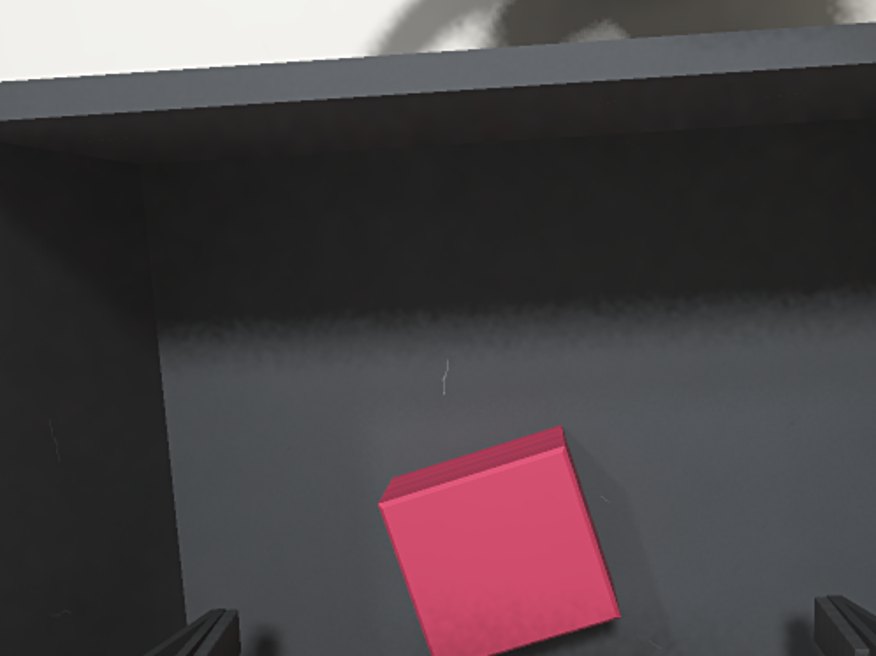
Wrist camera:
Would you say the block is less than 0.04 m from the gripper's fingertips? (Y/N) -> Y
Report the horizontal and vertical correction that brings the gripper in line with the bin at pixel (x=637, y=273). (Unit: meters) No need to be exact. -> right 0.02 m and up 0.06 m
